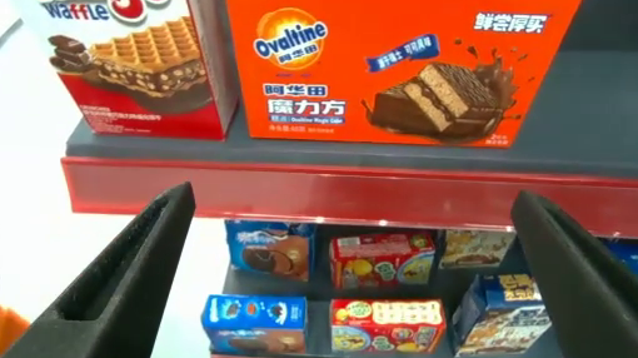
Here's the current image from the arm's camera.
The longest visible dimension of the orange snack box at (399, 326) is 5 in.
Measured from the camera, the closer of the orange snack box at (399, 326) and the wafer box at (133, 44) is the wafer box.
